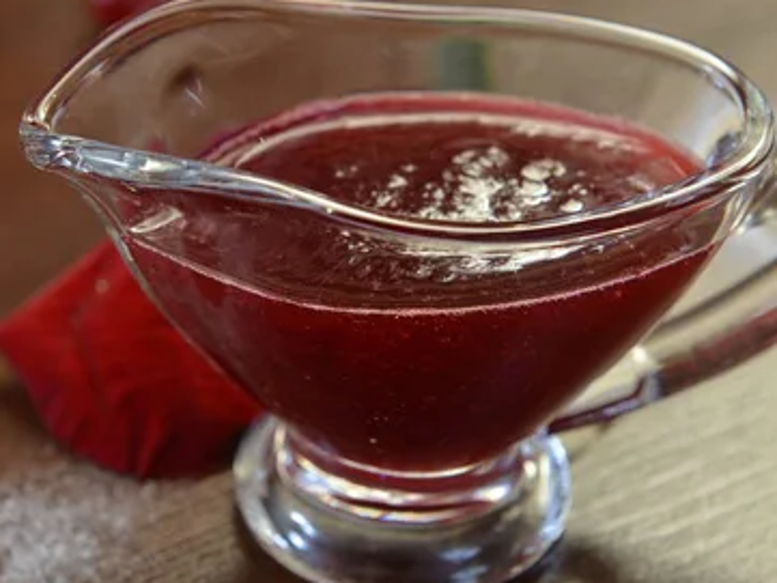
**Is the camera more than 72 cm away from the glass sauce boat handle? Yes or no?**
No

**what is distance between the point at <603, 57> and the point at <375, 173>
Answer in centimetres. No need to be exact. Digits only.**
5

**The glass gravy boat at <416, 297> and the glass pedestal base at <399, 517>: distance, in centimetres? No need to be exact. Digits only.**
5

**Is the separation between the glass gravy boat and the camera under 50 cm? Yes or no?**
Yes

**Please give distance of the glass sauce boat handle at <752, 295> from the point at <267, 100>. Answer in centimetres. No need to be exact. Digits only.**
8

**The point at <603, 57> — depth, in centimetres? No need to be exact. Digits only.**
41

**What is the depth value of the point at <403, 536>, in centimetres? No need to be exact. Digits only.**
38

